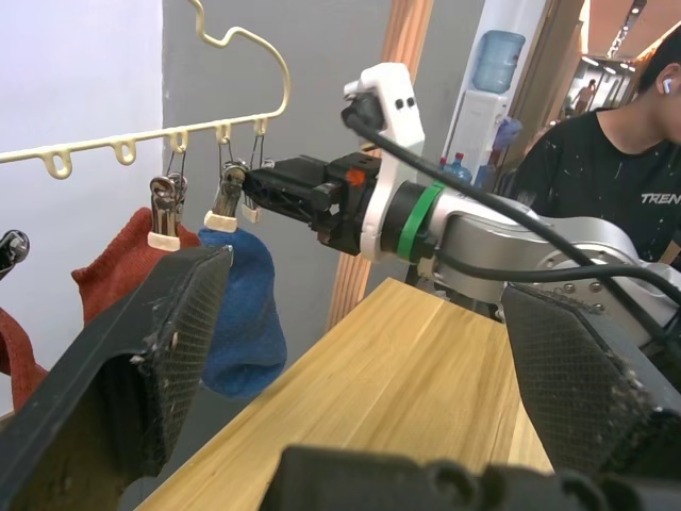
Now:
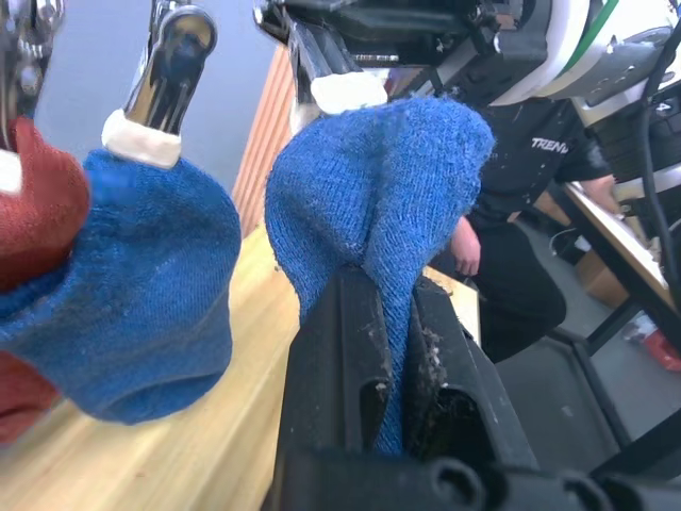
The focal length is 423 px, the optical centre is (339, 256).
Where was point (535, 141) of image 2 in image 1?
[645, 196]
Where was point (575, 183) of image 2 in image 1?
out of view
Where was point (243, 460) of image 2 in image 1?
hidden
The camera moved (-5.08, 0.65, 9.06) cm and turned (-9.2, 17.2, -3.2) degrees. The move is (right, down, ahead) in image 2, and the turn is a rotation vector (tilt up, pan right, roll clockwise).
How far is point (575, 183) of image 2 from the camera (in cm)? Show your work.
Same point in image 1: out of view, so can't triangulate
Estimated depth ≈ 98.8 cm
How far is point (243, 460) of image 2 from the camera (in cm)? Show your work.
Same point in image 1: hidden, so can't triangulate
Estimated depth ≈ 29.2 cm
